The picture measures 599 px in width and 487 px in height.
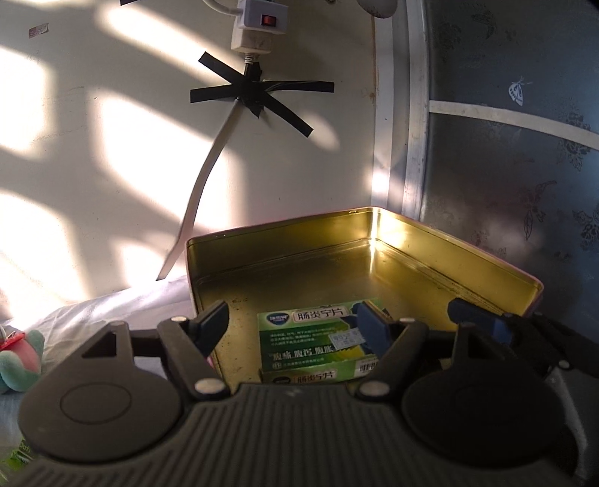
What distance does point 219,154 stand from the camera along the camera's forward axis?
363 mm

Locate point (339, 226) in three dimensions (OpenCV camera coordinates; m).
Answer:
(0.074, -0.022, 0.429)

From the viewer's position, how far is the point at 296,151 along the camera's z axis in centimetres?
42.3

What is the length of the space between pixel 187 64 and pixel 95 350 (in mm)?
353

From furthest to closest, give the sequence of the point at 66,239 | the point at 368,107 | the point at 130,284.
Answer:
the point at 368,107 → the point at 130,284 → the point at 66,239

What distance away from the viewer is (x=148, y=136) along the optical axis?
30.4 centimetres

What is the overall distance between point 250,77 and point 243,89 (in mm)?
22

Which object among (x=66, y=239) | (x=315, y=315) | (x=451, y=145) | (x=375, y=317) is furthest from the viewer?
(x=451, y=145)

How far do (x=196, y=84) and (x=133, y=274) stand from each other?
275 millimetres

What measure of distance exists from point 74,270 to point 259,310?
0.269 metres

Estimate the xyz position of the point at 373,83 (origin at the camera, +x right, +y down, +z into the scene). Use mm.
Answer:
(154, -294, 451)

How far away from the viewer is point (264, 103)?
1.191ft

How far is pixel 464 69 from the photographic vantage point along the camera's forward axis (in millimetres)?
335

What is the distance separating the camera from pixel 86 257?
307mm

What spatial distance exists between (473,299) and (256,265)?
292 mm

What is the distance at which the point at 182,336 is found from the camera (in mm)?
85

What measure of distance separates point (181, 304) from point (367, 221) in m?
0.309

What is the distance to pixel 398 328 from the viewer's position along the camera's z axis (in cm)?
10.1

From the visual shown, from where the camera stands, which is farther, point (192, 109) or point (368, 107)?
point (368, 107)

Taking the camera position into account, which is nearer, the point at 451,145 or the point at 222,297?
the point at 222,297

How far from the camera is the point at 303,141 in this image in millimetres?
423

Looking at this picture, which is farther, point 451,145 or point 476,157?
point 451,145

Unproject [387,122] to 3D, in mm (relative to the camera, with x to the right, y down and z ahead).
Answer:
(175, -215, 459)
